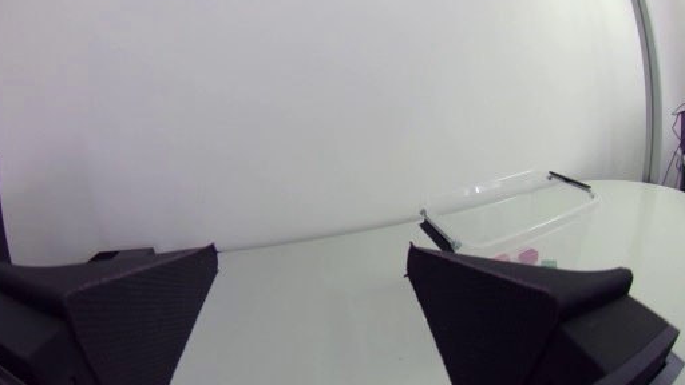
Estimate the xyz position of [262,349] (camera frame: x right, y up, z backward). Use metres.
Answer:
(-0.124, -0.262, -0.440)

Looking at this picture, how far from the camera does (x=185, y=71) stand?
2.136 ft

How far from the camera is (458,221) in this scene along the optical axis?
1.640 ft

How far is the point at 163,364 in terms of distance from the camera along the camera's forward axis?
0.202ft

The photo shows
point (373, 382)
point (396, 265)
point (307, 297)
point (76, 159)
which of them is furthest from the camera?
point (76, 159)

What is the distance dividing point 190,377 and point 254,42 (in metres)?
0.722

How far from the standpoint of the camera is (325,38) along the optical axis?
2.174 ft

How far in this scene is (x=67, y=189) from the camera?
0.704 metres

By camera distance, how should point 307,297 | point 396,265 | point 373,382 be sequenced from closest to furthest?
point 373,382 → point 307,297 → point 396,265

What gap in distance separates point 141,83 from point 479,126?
932 millimetres

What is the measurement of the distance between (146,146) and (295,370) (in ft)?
2.239

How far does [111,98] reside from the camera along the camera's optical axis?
0.643m

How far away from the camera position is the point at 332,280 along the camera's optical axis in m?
0.619

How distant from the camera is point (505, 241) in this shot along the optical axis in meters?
0.321

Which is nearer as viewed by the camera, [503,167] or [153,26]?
[153,26]

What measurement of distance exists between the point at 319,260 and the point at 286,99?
393 mm

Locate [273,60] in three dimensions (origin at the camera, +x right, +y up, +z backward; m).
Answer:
(-0.162, 0.318, -0.669)

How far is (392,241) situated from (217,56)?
2.071 ft

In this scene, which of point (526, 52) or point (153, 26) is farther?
point (526, 52)

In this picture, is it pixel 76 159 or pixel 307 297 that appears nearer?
pixel 307 297

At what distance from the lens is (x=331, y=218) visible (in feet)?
2.644

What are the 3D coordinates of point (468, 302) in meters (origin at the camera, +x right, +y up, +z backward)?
(0.033, -0.028, -0.069)

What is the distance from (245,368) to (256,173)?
48.6cm
